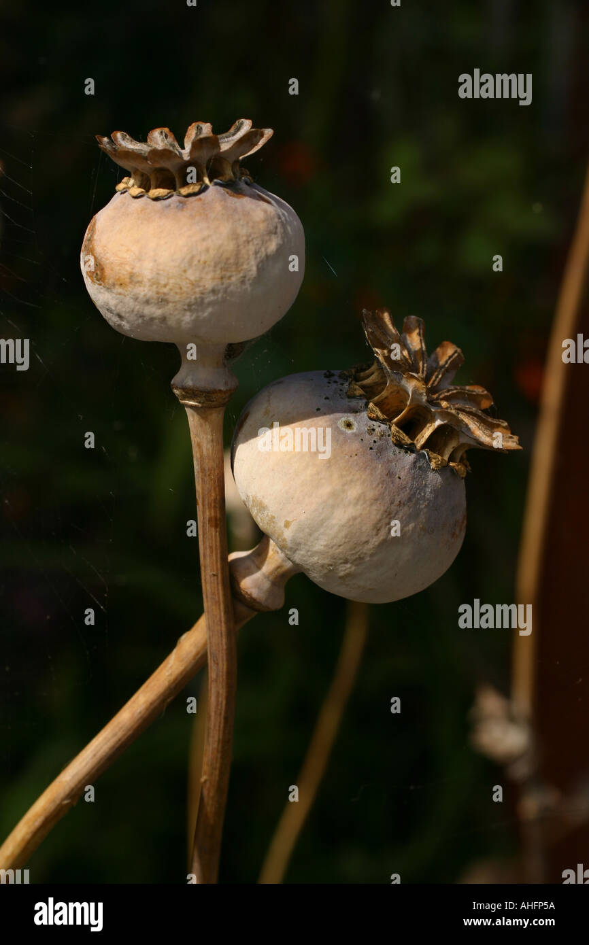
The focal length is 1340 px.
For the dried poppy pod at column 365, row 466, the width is 4.6 centimetres.
